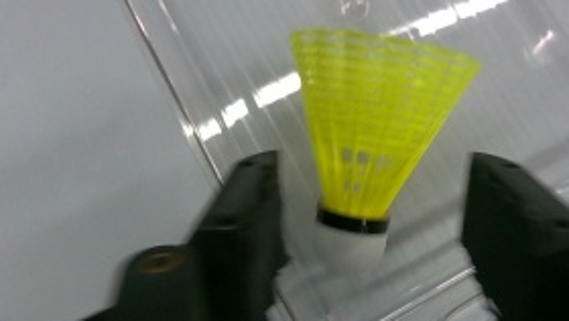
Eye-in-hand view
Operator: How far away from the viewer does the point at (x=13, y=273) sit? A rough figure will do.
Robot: 19 cm
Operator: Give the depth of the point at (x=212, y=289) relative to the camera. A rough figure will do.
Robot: 8 cm
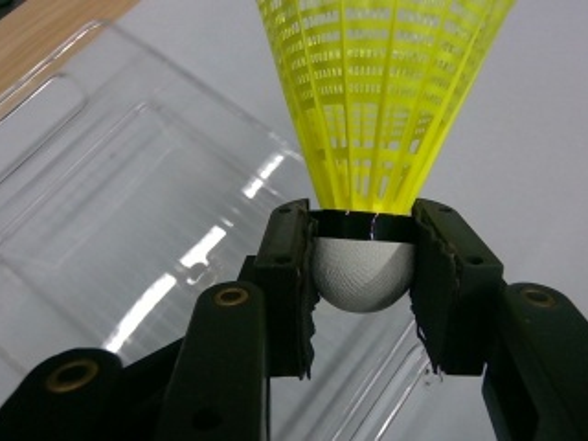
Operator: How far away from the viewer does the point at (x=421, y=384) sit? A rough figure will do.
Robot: 24 cm
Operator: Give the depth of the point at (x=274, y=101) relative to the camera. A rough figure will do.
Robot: 30 cm
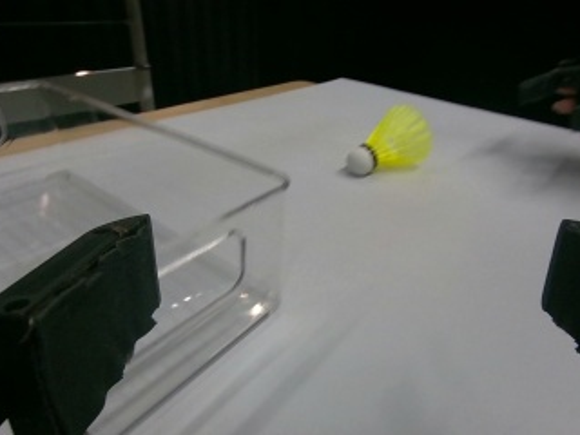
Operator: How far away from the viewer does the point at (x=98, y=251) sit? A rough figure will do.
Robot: 7 cm
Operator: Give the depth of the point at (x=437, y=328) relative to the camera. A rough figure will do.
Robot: 22 cm
